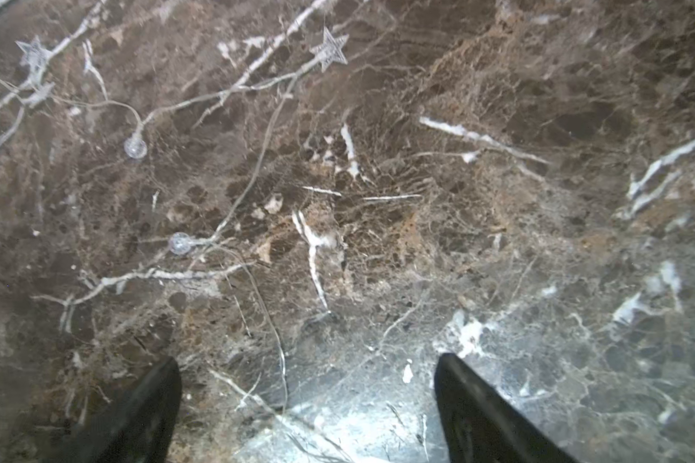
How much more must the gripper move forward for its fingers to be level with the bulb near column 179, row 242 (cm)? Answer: 14.1 cm.
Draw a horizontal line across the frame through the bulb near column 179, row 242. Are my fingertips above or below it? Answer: Below.
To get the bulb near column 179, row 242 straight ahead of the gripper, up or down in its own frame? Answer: Down.
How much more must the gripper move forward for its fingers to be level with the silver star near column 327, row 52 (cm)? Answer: 19.1 cm.
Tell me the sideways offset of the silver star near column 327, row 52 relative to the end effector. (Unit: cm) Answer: Right by 1.4 cm.
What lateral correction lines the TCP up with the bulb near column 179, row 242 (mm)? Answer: Left by 110 mm.
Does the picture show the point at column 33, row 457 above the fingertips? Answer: No.
